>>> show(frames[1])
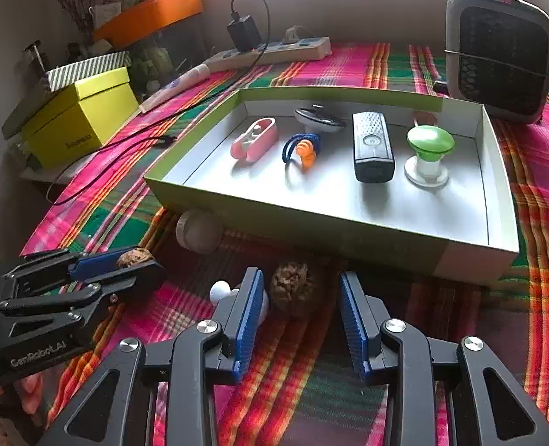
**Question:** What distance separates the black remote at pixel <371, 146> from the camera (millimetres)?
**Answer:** Along the camera's viewing axis, the black remote at pixel <371, 146> is 165 mm out.

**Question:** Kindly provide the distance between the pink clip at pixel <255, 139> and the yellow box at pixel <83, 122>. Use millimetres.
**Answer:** The Euclidean distance from the pink clip at pixel <255, 139> to the yellow box at pixel <83, 122> measures 358 mm.

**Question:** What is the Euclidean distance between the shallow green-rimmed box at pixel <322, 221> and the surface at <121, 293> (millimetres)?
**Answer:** The actual distance between the shallow green-rimmed box at pixel <322, 221> and the surface at <121, 293> is close to 116 mm.

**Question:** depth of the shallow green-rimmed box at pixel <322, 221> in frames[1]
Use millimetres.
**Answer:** From where the picture was taken, the shallow green-rimmed box at pixel <322, 221> in frames[1] is about 126 mm away.

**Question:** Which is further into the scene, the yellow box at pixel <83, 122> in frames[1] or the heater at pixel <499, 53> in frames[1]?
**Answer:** For the yellow box at pixel <83, 122> in frames[1] versus the heater at pixel <499, 53> in frames[1], the deeper object is the yellow box.

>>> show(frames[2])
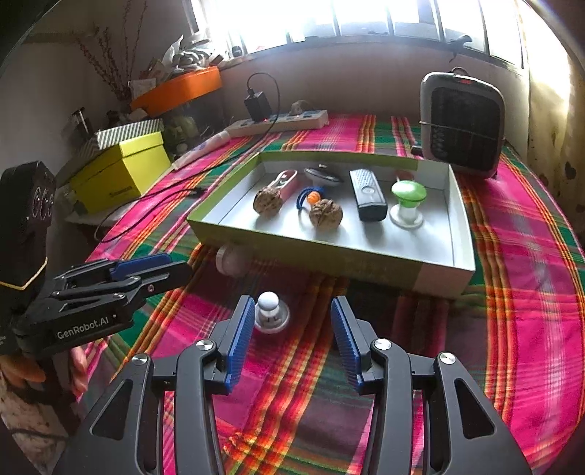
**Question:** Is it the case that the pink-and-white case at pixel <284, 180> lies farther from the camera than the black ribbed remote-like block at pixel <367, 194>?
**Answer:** yes

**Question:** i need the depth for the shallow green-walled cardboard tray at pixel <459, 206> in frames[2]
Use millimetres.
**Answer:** Relative to the camera, the shallow green-walled cardboard tray at pixel <459, 206> in frames[2] sits at a depth of 148 mm.

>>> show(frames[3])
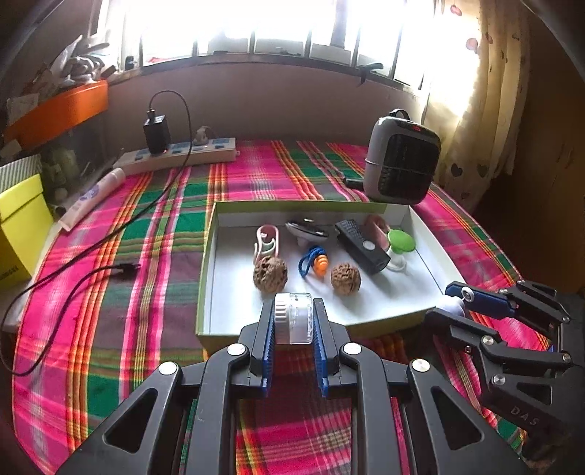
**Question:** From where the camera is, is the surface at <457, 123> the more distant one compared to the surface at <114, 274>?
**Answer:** yes

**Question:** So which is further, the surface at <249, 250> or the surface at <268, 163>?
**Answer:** Checking the surface at <249, 250> against the surface at <268, 163>, the farther from the camera turns out to be the surface at <268, 163>.

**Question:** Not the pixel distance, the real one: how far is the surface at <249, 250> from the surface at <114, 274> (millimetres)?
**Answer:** The direct distance between the surface at <249, 250> and the surface at <114, 274> works out to 153 mm.

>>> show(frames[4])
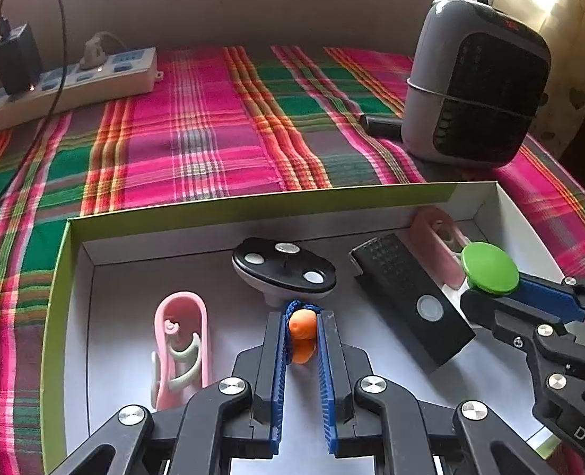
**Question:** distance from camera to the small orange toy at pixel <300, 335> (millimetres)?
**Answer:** Measured from the camera, the small orange toy at pixel <300, 335> is 112 mm away.

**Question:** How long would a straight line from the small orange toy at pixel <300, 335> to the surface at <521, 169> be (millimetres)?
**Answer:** The segment joining the small orange toy at pixel <300, 335> and the surface at <521, 169> has a length of 296 mm.

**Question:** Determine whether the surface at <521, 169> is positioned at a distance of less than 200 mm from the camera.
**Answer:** no

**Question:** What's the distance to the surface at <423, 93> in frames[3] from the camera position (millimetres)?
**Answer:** The camera depth at the surface at <423, 93> in frames[3] is 508 mm.

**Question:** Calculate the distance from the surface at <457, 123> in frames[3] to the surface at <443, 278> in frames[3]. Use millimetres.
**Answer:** The distance from the surface at <457, 123> in frames[3] to the surface at <443, 278> in frames[3] is 672 mm.

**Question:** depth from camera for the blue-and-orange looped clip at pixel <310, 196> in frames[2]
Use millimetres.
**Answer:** The blue-and-orange looped clip at pixel <310, 196> in frames[2] sits 211 mm from the camera.

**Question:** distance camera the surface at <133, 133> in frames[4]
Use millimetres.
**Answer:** The distance between the lens and the surface at <133, 133> in frames[4] is 225 mm.

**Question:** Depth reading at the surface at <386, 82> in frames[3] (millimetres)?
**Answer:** The camera's distance to the surface at <386, 82> in frames[3] comes out to 495 mm.

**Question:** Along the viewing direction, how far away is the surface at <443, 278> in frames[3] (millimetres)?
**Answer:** The surface at <443, 278> in frames[3] is at a depth of 208 mm.

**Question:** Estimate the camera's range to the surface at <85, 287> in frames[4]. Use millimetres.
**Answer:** The surface at <85, 287> in frames[4] appears at a camera distance of 128 mm.

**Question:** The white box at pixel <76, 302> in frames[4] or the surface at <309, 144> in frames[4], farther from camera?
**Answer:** Between the surface at <309, 144> in frames[4] and the white box at pixel <76, 302> in frames[4], the one that lies farther from the camera is the surface at <309, 144> in frames[4].

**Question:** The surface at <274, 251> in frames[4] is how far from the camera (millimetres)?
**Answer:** The surface at <274, 251> in frames[4] is at a depth of 142 mm.

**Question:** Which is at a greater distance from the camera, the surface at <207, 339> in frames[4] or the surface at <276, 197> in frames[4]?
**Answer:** Out of the surface at <207, 339> in frames[4] and the surface at <276, 197> in frames[4], the one further from the camera is the surface at <276, 197> in frames[4].

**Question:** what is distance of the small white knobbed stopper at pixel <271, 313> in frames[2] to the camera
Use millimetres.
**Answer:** The small white knobbed stopper at pixel <271, 313> in frames[2] is at a depth of 135 mm.

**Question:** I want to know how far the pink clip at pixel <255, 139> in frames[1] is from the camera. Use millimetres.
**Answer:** From where the picture was taken, the pink clip at pixel <255, 139> in frames[1] is about 213 mm away.

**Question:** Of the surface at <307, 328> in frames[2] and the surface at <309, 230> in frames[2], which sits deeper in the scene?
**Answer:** Of the surface at <307, 328> in frames[2] and the surface at <309, 230> in frames[2], the one farther from the camera is the surface at <309, 230> in frames[2].

